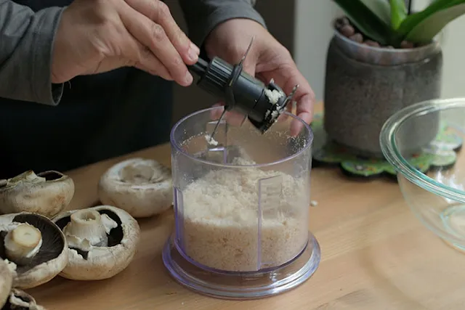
Input: Would the clear plastic bowl near (240, 207) go between two walls 10 in apart? Answer yes or no.
Output: yes
Input: Let's figure out how wide the whole white mushroom near (137, 187) is.
Output: 2.7 in
Input: Please report the distance between the lens and the mushroom near (98, 242).
Output: 31.8 in
Input: width check, the mushroom near (98, 242) vs 4.8 in: is it wider
Answer yes or no.
Output: no
Input: In this image, is the gray concrete pot narrower than 3.8 in? Answer yes or no.
Output: no
Input: Roughly how long would you say the purple plastic base is?
Output: 4.9 in
